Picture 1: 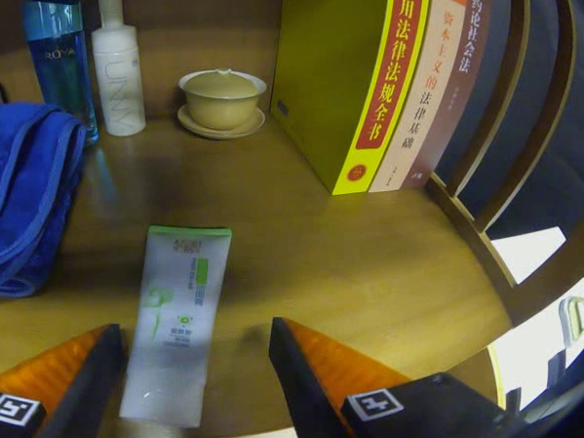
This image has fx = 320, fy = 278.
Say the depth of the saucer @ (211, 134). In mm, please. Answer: 308
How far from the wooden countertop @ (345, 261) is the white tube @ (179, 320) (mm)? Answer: 130
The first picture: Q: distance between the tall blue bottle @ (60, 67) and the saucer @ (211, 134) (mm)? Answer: 169
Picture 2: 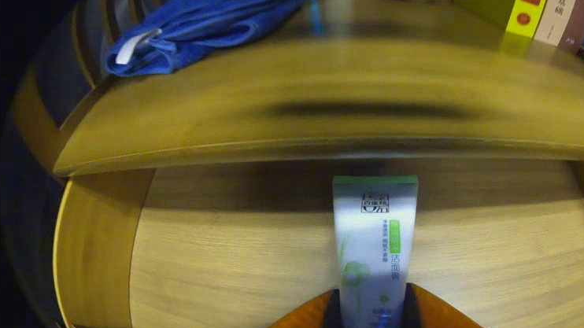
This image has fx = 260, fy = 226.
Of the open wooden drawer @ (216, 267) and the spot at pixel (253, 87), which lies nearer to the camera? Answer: spot at pixel (253, 87)
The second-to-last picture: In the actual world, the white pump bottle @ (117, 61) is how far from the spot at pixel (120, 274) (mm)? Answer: 225
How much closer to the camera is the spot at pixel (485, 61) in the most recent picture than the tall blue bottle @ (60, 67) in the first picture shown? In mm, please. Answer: 61
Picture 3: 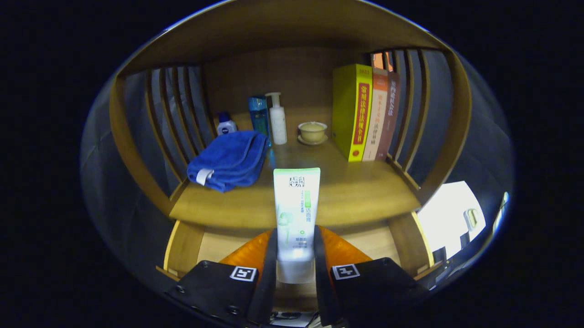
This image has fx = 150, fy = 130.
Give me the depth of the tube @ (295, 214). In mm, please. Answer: 123
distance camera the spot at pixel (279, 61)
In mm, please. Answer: 329
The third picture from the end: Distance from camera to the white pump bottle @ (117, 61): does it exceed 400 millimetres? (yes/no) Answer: No.
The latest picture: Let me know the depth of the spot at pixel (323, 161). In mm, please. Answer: 387
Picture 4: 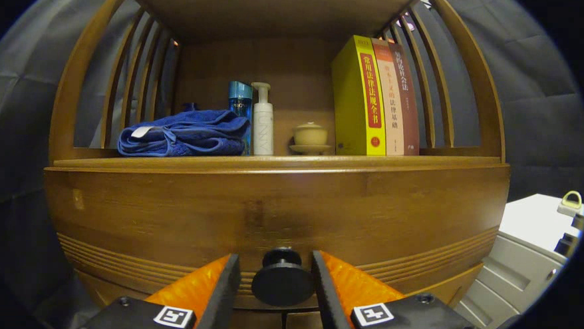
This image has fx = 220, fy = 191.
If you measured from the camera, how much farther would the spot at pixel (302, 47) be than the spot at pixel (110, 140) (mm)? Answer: 266
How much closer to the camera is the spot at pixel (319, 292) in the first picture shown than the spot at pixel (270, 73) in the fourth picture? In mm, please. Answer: 307
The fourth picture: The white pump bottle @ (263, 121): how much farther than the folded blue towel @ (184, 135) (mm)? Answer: 228
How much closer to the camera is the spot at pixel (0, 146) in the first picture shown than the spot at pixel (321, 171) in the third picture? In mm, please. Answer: 217
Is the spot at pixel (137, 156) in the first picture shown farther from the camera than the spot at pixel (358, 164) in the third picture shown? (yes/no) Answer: No.
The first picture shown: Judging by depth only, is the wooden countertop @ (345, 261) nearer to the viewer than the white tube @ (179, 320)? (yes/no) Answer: No.
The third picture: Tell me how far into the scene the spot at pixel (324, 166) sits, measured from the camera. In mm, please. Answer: 369
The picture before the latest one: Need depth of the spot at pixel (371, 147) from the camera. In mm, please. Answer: 353
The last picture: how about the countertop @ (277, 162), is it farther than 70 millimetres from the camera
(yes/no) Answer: Yes.
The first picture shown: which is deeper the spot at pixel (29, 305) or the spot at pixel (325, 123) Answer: spot at pixel (325, 123)
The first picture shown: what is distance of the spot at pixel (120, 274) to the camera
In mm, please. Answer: 189
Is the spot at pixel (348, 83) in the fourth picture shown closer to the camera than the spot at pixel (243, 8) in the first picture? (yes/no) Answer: No.
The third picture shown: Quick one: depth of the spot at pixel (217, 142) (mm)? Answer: 356
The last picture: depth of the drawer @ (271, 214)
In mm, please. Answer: 159
